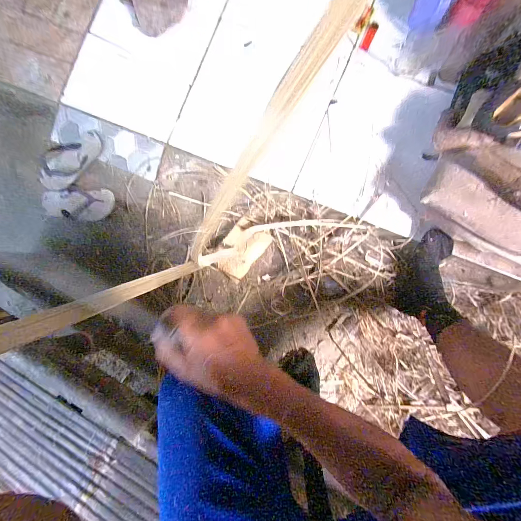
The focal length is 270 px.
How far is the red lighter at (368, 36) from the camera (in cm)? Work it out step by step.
Edges: (375, 22), (362, 50)
True size ≈ 8.4 cm
Size in the image = √((375 − 362)² + (50 − 22)²) = 31 px
Depth = focal length × true size ÷ size in the image = 270 × 8.4 ÷ 31 = 73.2 cm
